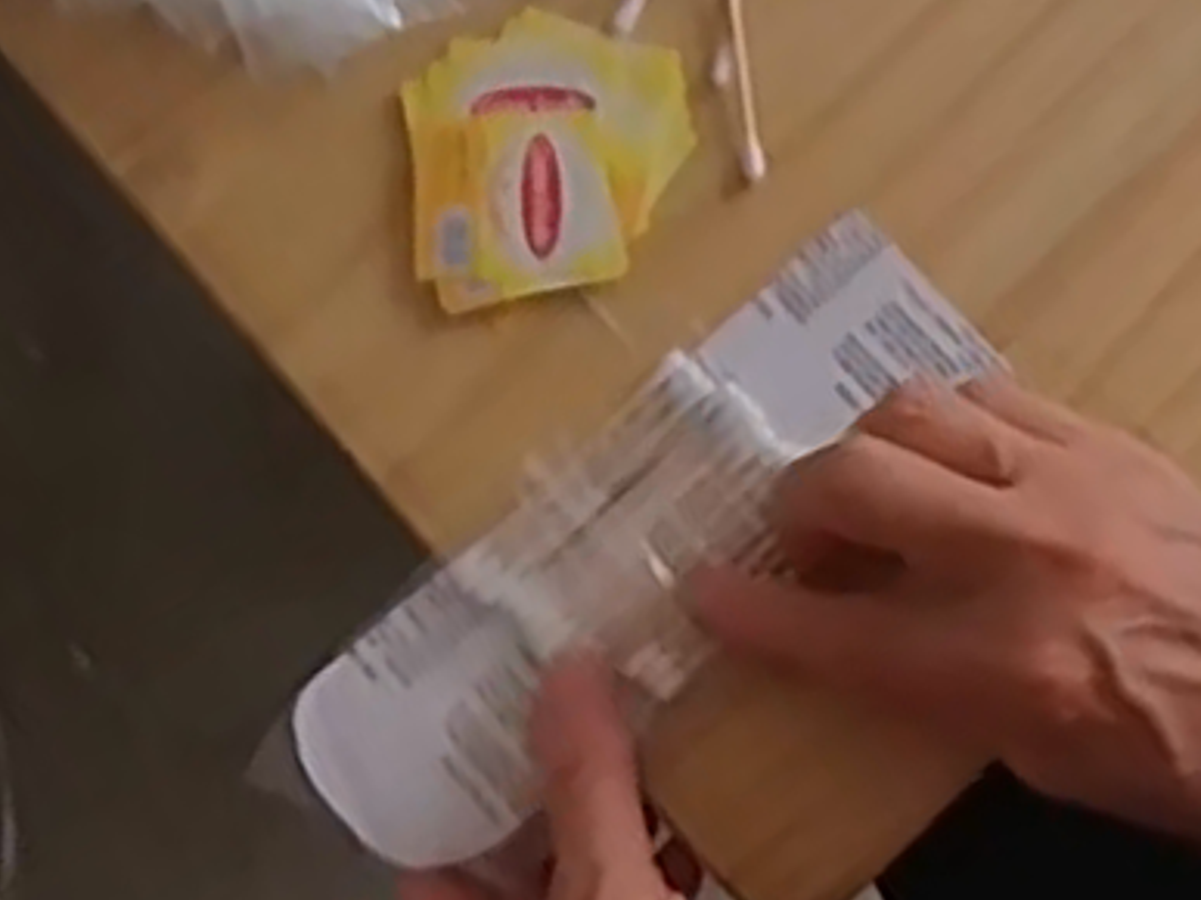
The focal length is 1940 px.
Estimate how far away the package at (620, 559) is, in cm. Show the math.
Endpoints: (340, 824), (933, 289)
Real span ≈ 17.8 cm
Span in the image = √((933 - 340)² + (824 - 289)²) = 799 px
Distance from the camera = focal length × real span / span in the image = 1940 × 17.8 / 799 = 43.2 cm
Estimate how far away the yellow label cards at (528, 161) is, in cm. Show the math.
Endpoints: (534, 7), (534, 296)
Real span ≈ 6.8 cm
Span in the image = 296 - 7 = 289 px
Distance from the camera = focal length × real span / span in the image = 1940 × 6.8 / 289 = 45.6 cm
